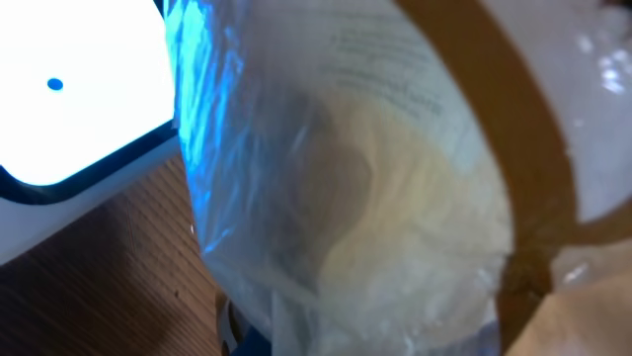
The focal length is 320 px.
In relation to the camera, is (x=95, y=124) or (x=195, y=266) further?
(x=195, y=266)

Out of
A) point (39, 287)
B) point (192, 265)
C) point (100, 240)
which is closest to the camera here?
point (39, 287)

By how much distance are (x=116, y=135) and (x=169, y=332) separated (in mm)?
143

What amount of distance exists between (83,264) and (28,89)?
0.10 meters

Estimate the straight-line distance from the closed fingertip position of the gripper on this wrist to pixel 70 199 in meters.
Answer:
0.09

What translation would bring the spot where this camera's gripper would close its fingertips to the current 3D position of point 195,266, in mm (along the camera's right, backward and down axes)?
(-84, -132, 29)

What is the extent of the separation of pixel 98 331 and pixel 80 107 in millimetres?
125

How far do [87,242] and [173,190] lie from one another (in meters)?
0.06

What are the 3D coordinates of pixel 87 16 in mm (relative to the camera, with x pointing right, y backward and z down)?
(-77, -109, -55)

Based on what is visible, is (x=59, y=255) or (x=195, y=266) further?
(x=195, y=266)

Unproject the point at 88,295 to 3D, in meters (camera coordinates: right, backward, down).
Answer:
(-0.117, -0.165, 0.062)

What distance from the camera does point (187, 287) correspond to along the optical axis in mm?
218

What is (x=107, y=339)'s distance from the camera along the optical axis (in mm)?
170

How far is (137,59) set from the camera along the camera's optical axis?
121 millimetres

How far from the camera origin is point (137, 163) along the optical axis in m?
0.12

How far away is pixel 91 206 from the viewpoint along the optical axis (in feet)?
0.37

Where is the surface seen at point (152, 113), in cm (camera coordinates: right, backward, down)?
(-6.4, -12.6, -2.5)

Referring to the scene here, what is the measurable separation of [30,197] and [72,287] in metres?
0.09

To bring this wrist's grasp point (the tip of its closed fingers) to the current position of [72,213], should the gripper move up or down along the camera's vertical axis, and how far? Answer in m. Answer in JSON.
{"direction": "up", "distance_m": 0.022}

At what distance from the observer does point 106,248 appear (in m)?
0.18

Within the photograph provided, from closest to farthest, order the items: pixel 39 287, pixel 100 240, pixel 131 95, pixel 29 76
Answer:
pixel 29 76
pixel 131 95
pixel 39 287
pixel 100 240

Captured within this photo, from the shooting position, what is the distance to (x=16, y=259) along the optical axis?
143 millimetres

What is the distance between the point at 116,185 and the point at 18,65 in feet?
0.15

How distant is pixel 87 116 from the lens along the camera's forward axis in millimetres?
110

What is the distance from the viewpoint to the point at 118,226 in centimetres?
18.4
